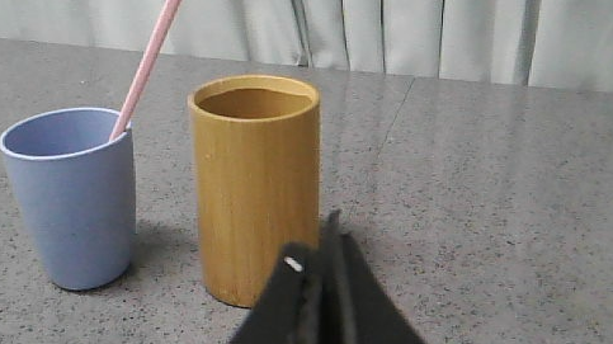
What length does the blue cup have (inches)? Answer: Roughly 4.8 in at its longest.
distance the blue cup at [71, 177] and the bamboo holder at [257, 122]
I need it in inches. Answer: The distance is about 4.7 in.
